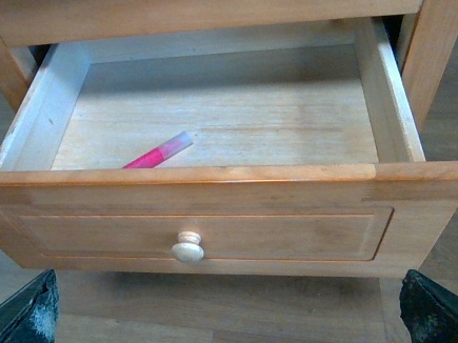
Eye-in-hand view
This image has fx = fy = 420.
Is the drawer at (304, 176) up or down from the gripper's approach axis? down
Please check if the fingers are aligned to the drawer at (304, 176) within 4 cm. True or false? false
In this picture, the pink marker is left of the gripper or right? left
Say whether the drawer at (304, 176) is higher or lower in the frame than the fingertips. higher
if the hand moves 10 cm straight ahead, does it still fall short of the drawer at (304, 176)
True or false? true
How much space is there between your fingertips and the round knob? 22 cm
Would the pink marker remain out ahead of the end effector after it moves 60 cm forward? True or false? false
